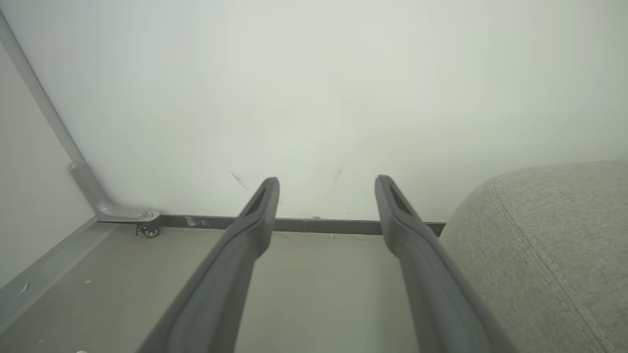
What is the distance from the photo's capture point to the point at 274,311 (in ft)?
1.741

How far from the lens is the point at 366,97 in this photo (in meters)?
0.486

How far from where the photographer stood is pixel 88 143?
0.675m

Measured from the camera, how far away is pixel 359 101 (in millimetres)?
492

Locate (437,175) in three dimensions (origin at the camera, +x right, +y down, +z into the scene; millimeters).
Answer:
(280, -47, 552)

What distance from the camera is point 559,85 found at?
0.411 meters

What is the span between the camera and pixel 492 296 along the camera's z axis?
0.691ft

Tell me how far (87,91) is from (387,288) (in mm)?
875

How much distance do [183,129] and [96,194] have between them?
0.413 m

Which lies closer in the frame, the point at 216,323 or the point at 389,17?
the point at 216,323

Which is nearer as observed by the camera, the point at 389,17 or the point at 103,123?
the point at 389,17

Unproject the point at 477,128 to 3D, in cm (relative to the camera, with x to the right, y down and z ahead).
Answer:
(32.6, -13.6, 48.0)

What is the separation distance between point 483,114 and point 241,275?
1.819ft

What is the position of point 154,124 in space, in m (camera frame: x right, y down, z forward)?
(-0.405, -0.181, 0.605)

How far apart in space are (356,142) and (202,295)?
0.515 m

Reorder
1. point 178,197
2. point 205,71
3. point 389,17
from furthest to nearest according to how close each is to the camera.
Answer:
point 178,197
point 205,71
point 389,17

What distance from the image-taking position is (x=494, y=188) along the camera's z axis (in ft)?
0.875

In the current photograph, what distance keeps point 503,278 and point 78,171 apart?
3.268 ft

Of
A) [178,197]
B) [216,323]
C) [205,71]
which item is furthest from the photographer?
[178,197]

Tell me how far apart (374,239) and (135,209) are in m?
0.754

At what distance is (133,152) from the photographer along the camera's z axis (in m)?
0.666

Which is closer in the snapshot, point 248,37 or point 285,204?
point 248,37

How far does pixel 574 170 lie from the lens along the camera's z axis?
24.1cm
